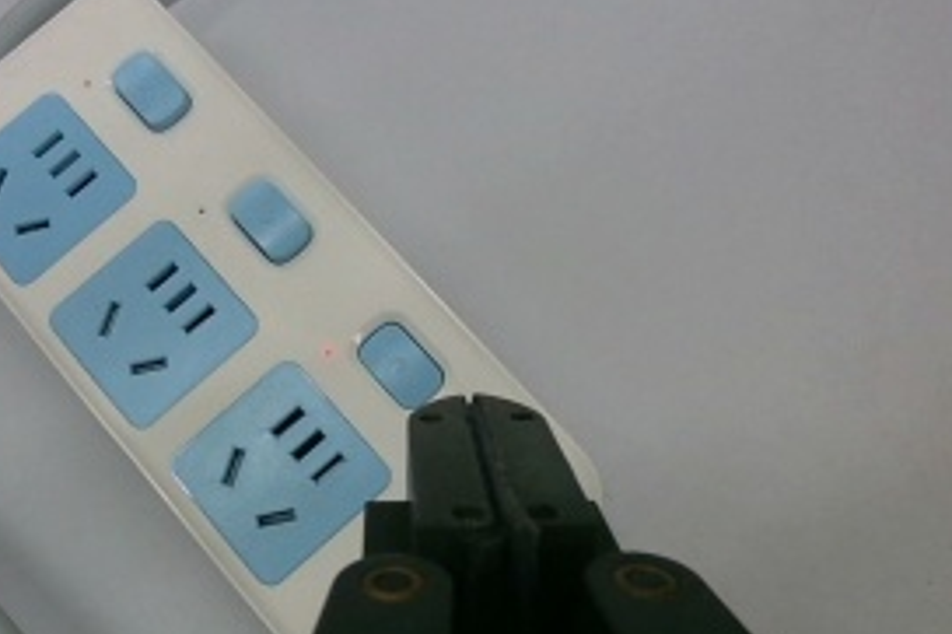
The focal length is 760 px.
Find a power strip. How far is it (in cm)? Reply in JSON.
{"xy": [215, 299], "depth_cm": 15.9}
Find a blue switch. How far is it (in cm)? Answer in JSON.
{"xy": [271, 222], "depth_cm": 16.0}
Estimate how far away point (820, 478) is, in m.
0.175
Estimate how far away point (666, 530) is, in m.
0.175
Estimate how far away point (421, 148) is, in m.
0.193
